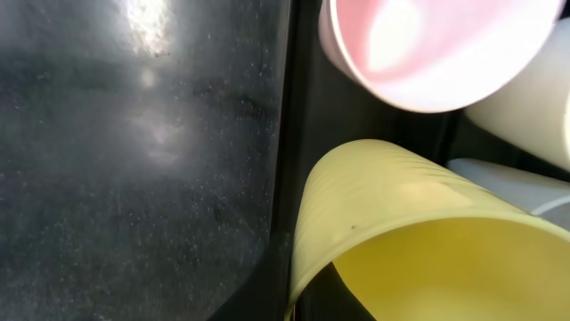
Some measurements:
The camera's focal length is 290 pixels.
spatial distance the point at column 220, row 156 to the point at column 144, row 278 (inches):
4.6
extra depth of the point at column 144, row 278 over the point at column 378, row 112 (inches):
1.2
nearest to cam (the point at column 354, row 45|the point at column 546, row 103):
point at column 546, row 103
